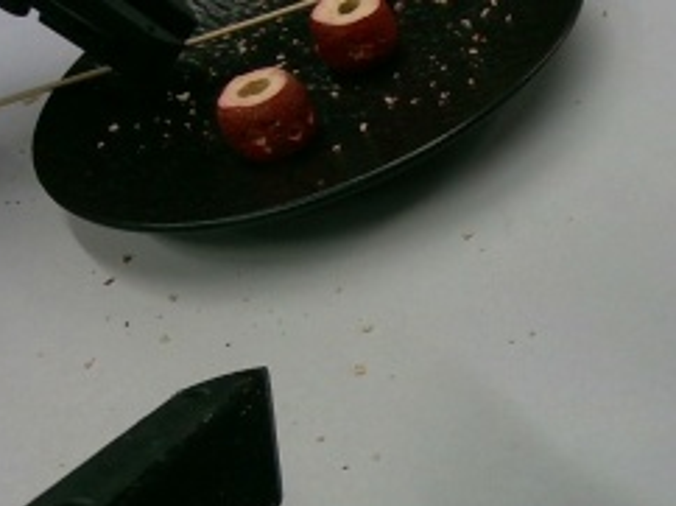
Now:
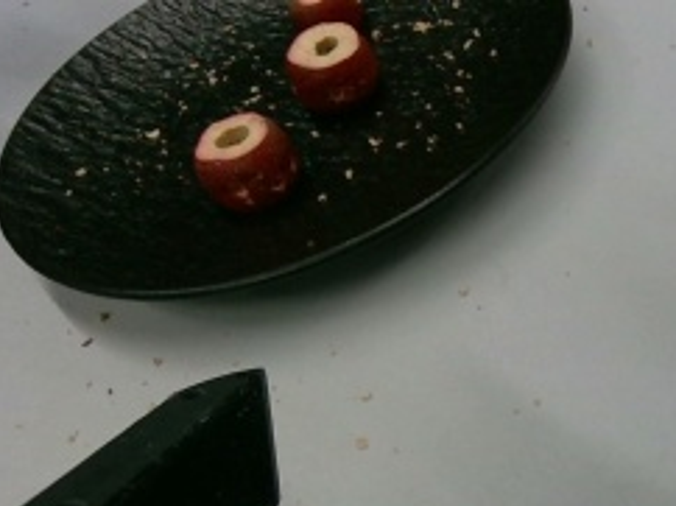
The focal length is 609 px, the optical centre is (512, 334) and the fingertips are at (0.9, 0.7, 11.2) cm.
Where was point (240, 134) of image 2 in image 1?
[261, 85]
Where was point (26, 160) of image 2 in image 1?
[63, 116]
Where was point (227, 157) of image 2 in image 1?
[247, 104]
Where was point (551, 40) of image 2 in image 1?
[560, 7]
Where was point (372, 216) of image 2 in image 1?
[381, 159]
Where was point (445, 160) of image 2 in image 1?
[454, 110]
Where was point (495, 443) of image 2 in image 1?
[491, 370]
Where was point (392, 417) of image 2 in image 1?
[392, 346]
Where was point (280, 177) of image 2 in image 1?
[297, 126]
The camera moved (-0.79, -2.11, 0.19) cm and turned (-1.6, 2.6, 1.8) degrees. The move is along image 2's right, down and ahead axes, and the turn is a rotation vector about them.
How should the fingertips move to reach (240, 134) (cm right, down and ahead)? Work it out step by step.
Match in image 1: (261, 85)
Lens distortion: small
With the camera's turn undone = (261, 85) rotated by (1.6, -2.6, -1.8) degrees = (216, 68)
Disparity in y = 68 - 134 = -66 px
Pixels from centre = 68 - 334 = -266 px
Depth = (focal length × move down - pixels from centre × move ahead) / disparity = (609 × (-2.11) - (-266) × 0.19) / (-66) = (-1284.99 - (-50.54)) / (-66) = -1234.45 / (-66) = 18.7 cm
Right of the camera = (x - centre x) × depth / focal length = (240 - 512) × 18.7 / 609 = -8.4 cm
Down from the camera = (y - centre y) × depth / focal length = (134 - 334) × 18.7 / 609 = -6.1 cm
From the fingertips = (right, down, depth) - fingertips = (-8.4, -6.1, 18.7) - (0.9, 0.7, 11.2) = (-9.3, -6.8, 7.5) cm
If I closed now, would that point be between the fingertips? no
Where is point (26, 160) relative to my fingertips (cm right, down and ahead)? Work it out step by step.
Match in image 1: (63, 116)
Lens distortion: small
With the camera's turn undone = (63, 116) rotated by (1.6, -2.6, -1.8) degrees = (6, 104)
Disparity in y = 104 - 160 = -56 px
Pixels from centre = 104 - 334 = -230 px
Depth = (focal length × move down - pixels from centre × move ahead) / disparity = (609 × (-2.11) - (-230) × 0.19) / (-56) = (-1284.99 - (-43.7)) / (-56) = -1241.29 / (-56) = 22.2 cm
Right of the camera ≈ -17.9 cm
Down from the camera ≈ -6.4 cm
From the fingertips = (right, down, depth) - fingertips = (-17.9, -6.4, 22.2) - (0.9, 0.7, 11.2) = (-18.8, -7.1, 11.0) cm
If I closed now, would that point be between the fingertips? no
